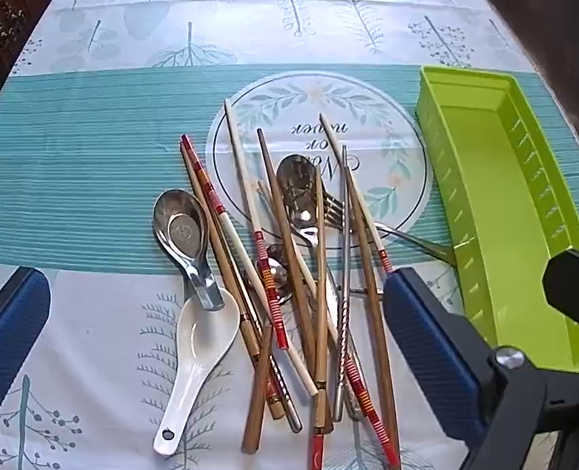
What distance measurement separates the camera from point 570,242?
30.3 centimetres

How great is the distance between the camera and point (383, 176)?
35.7cm

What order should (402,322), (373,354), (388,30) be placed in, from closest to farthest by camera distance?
(402,322) < (373,354) < (388,30)

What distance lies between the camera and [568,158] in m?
0.391

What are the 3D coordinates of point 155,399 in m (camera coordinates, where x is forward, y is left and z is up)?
(0.255, 0.083, -0.113)

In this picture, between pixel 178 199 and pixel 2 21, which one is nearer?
pixel 178 199

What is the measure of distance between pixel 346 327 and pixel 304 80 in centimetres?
25.2

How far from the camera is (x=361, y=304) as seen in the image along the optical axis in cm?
30.1

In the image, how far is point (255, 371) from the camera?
0.875 feet

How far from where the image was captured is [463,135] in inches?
15.12

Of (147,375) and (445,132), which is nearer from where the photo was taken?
(147,375)

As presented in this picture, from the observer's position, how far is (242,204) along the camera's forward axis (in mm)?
332

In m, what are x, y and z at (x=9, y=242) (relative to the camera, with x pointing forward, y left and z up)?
(0.289, 0.225, -0.017)

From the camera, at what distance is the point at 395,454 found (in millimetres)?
243

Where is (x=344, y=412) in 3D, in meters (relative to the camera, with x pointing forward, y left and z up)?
(0.265, -0.040, -0.121)

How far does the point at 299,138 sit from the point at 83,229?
20.1cm

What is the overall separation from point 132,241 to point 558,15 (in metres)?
0.924

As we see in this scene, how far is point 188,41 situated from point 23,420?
1.335 feet

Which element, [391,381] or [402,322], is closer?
[402,322]

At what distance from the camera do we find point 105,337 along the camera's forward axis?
0.882 ft

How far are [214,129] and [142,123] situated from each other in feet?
0.226

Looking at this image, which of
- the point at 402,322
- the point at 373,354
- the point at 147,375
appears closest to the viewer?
the point at 402,322

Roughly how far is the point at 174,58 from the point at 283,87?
12.2 centimetres
